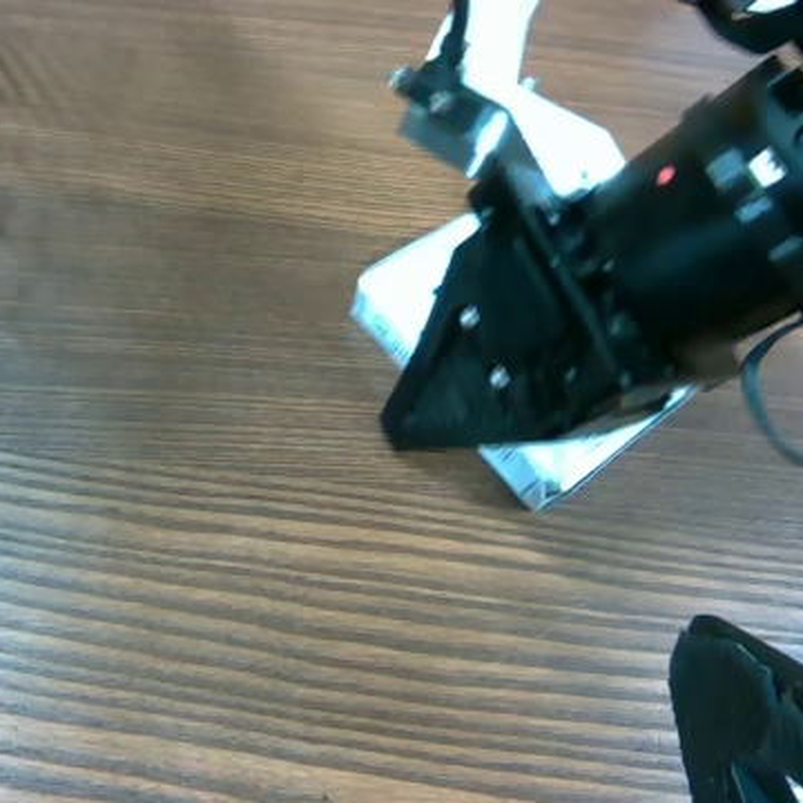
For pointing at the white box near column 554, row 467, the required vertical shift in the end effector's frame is down.
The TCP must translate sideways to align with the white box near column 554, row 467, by 8 cm to the right.
